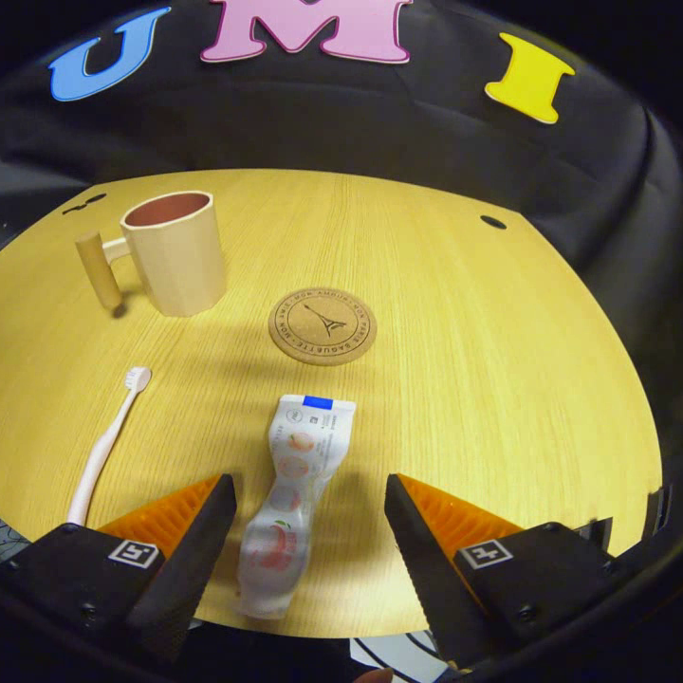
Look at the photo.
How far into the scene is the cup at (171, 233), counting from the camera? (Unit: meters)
0.187 m
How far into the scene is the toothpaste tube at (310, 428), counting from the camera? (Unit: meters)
0.173 m
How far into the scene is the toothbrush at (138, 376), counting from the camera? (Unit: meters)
0.199 m
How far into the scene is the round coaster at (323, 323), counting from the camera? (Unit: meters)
0.252 m
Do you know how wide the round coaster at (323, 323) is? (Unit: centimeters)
8.9 cm
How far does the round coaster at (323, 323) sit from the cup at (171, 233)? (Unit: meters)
0.145 m
